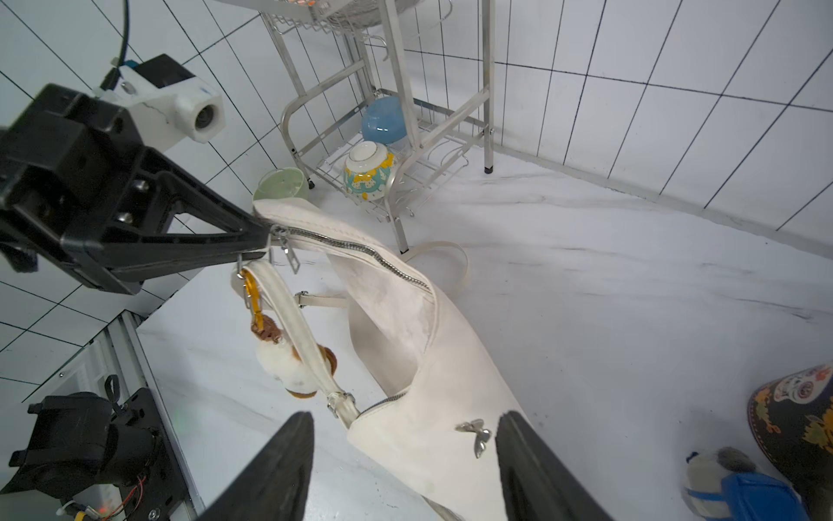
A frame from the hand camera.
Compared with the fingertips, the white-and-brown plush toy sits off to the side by 102 millimetres to the left.
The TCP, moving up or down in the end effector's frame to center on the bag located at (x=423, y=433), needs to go 106 millimetres down.
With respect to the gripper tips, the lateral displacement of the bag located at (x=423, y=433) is 11 millimetres to the right.
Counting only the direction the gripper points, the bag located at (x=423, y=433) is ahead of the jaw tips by 71 millimetres.
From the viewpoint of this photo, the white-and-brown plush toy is 236 millimetres away.
